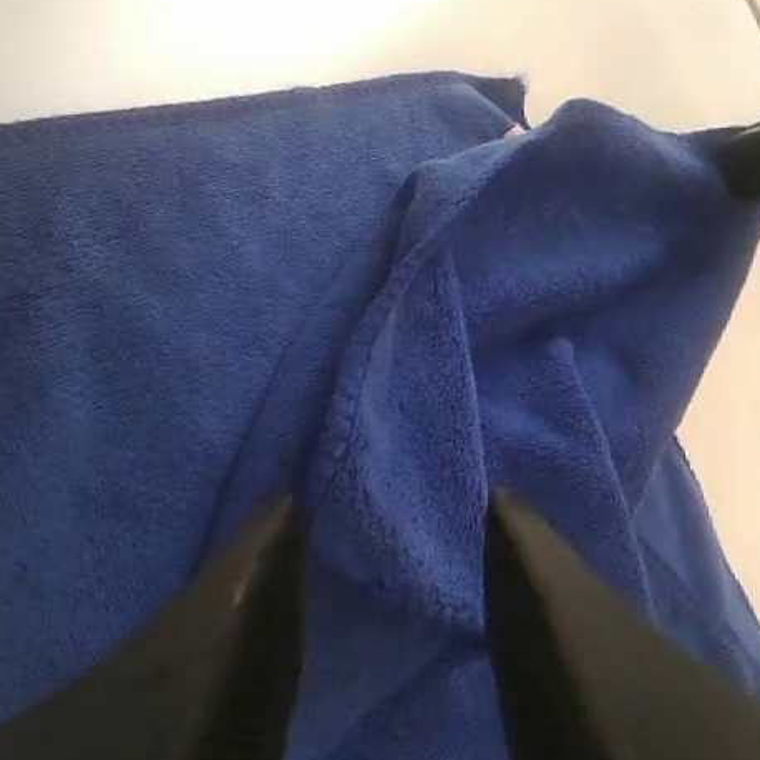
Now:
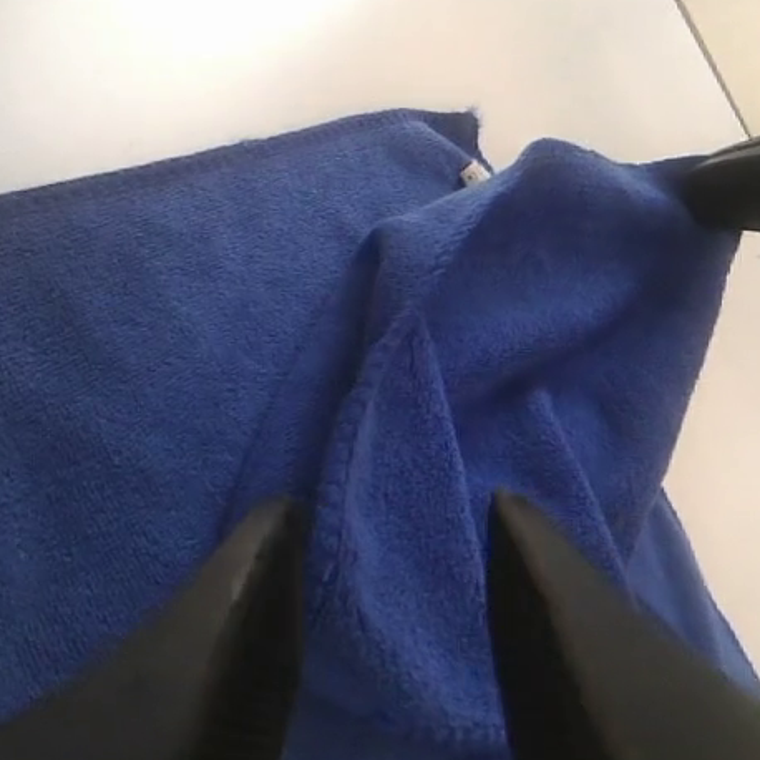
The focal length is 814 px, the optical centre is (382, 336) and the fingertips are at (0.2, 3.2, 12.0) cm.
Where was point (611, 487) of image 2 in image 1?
[623, 431]
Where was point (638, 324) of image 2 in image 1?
[664, 286]
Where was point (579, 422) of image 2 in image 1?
[599, 371]
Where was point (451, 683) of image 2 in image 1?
[445, 567]
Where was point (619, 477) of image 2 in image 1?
[632, 421]
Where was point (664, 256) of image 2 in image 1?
[696, 223]
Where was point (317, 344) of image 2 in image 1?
[351, 273]
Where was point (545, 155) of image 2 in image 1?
[581, 114]
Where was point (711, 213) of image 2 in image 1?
[746, 183]
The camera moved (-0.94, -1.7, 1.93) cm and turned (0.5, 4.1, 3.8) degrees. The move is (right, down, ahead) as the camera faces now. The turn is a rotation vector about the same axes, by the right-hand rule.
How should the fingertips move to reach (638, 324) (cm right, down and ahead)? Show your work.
Same point in image 1: (664, 286)
Lens distortion: small
Without the rotation = (664, 286) rotated by (-0.5, -4.1, -3.8) degrees = (597, 278)
Shift in y = 278 - 324 = -46 px
Pixels from centre = 278 - 336 = -58 px
Depth = (focal length * move down - pixels from centre * move ahead) / shift = (814 * (-1.7) - (-58) * 1.93) / (-46) = (-1383.8 - (-111.94)) / (-46) = -1271.86 / (-46) = 27.6 cm
Right of the camera = (x - centre x) * depth / focal length = (638 - 382) * 27.6 / 814 = 8.7 cm
Down from the camera = (y - centre y) * depth / focal length = (324 - 336) * 27.6 / 814 = -0.4 cm
Offset = (right, down, depth) - fingertips = (8.7, -0.4, 27.6) - (0.2, 3.2, 12.0) = (8.5, -3.6, 15.6) cm
If I closed now, would that point be between the fingertips? no
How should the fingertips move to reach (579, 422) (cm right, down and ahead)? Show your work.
Same point in image 1: (599, 371)
Lens distortion: small
Without the rotation = (599, 371) rotated by (-0.5, -4.1, -3.8) degrees = (540, 365)
Shift in y = 365 - 422 = -57 px
Pixels from centre = 365 - 336 = 29 px
Depth = (focal length * move down - pixels from centre * move ahead) / shift = (814 * (-1.7) - 29 * 1.93) / (-57) = (-1383.8 - 55.97) / (-57) = -1439.77 / (-57) = 25.3 cm
Right of the camera = (x - centre x) * depth / focal length = (579 - 382) * 25.3 / 814 = 6.1 cm
Down from the camera = (y - centre y) * depth / focal length = (422 - 336) * 25.3 / 814 = 2.7 cm
Offset = (right, down, depth) - fingertips = (6.1, 2.7, 25.3) - (0.2, 3.2, 12.0) = (5.9, -0.5, 13.3) cm
If I closed now, would that point be between the fingertips? no
